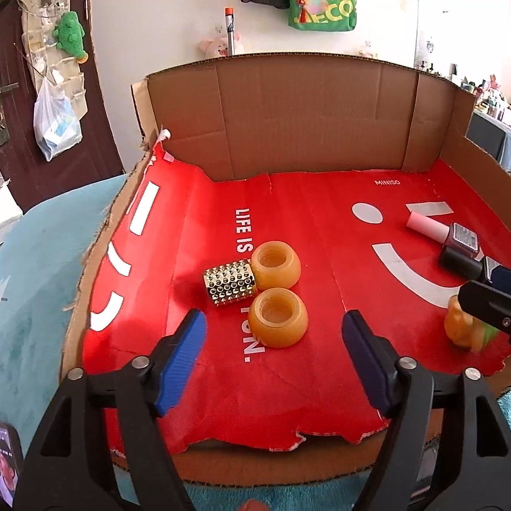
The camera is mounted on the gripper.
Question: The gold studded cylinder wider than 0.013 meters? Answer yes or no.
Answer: yes

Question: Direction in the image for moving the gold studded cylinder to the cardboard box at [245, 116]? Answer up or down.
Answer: up

